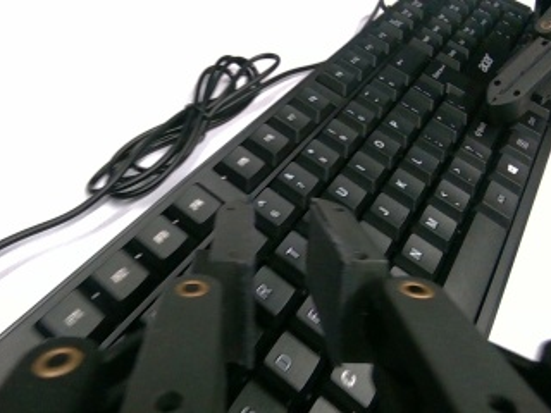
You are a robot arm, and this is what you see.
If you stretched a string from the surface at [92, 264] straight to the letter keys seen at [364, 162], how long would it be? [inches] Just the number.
4.7
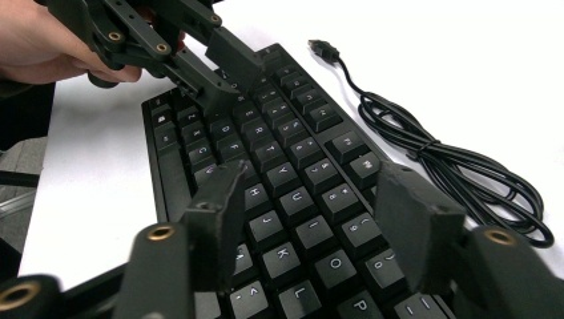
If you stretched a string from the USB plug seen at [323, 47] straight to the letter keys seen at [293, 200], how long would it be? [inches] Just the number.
6.3
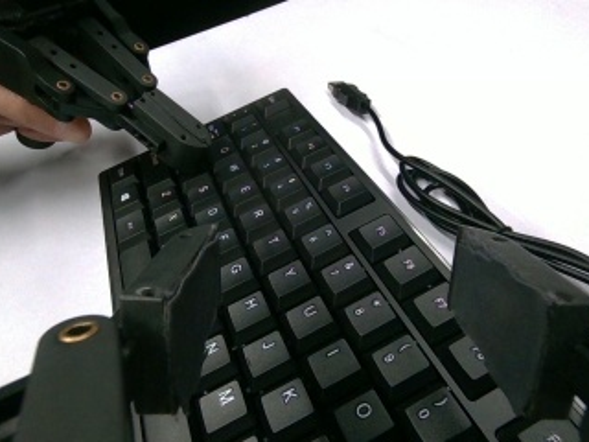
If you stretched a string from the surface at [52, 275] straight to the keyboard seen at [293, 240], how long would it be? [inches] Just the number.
5.4
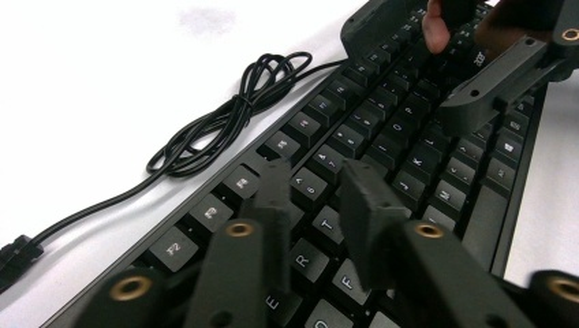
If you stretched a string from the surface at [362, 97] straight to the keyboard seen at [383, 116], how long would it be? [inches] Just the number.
0.8
